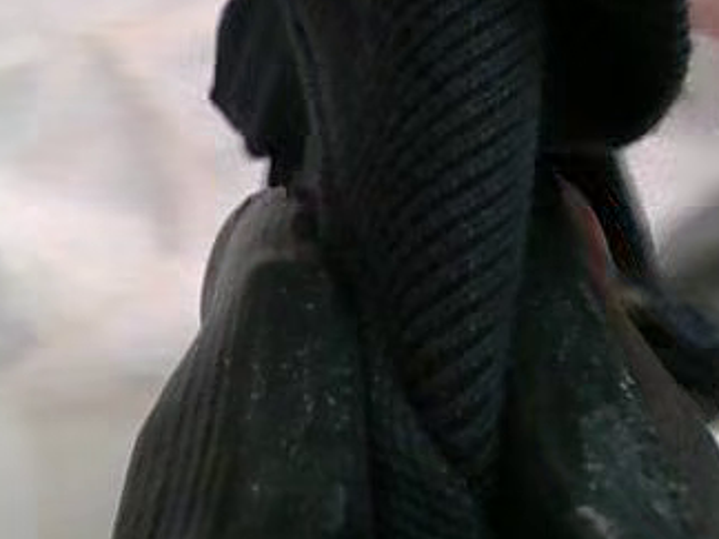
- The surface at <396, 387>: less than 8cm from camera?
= yes
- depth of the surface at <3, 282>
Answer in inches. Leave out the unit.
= 30.9
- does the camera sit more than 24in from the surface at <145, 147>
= yes
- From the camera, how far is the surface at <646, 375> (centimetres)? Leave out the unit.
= 5.9
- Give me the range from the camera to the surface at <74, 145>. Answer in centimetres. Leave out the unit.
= 82.6
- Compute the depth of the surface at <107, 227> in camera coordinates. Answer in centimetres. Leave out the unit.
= 81.3
